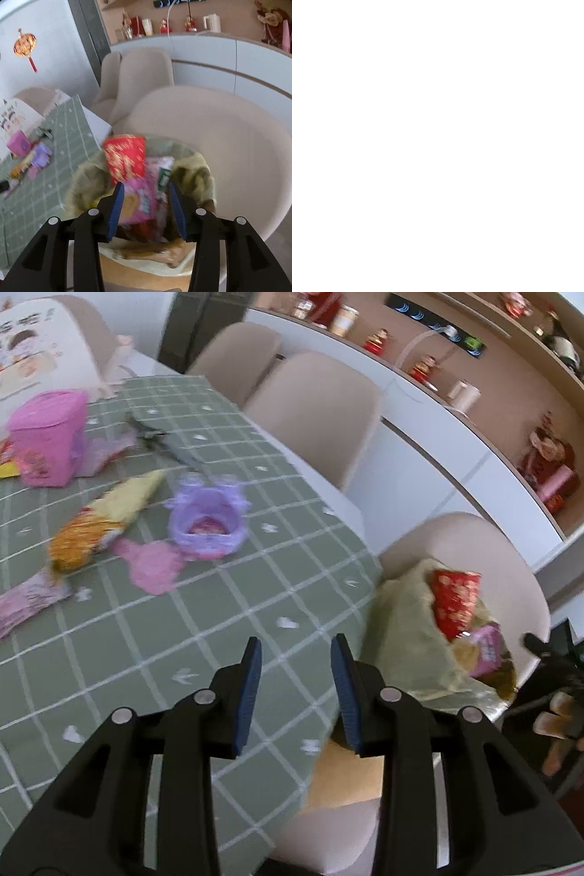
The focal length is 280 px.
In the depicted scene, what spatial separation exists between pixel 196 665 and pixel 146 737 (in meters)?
0.132

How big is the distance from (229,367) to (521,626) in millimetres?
1216

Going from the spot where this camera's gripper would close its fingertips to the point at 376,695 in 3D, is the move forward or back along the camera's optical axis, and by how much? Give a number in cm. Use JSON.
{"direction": "back", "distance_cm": 5.3}

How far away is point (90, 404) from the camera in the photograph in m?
0.289

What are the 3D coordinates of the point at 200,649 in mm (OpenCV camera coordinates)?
(-69, 50, 197)

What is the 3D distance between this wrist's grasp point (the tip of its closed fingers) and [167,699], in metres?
0.107

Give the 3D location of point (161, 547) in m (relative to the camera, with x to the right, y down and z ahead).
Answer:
(-0.117, -0.033, 0.227)

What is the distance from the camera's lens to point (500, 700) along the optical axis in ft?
0.709

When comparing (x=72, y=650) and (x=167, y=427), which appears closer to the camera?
(x=72, y=650)

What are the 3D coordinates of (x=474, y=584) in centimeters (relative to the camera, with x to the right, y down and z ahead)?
(21.7, 0.1, 27.7)

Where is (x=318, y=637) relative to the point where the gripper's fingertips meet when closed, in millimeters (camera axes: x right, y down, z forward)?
(23, 16, 114)

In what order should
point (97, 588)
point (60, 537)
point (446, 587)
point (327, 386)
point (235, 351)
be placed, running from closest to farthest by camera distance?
point (60, 537)
point (97, 588)
point (446, 587)
point (327, 386)
point (235, 351)

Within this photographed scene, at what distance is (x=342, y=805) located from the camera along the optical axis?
0.392m

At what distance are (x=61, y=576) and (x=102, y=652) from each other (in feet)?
0.248

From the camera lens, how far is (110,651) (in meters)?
0.166

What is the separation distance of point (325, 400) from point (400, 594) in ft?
2.473

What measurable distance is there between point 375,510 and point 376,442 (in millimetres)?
276

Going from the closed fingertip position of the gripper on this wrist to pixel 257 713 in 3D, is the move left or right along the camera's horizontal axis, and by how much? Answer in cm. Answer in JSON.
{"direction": "left", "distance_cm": 2.6}

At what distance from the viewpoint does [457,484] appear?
2.590 ft

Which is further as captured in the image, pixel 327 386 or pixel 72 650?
pixel 327 386

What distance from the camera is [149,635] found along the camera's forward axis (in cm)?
18.6

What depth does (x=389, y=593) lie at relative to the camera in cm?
32.0

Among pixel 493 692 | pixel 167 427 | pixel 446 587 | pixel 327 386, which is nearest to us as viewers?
pixel 493 692

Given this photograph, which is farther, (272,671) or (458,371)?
(458,371)

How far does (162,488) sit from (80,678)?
0.678 ft

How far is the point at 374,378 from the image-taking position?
75.5 centimetres

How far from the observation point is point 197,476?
11.47 inches
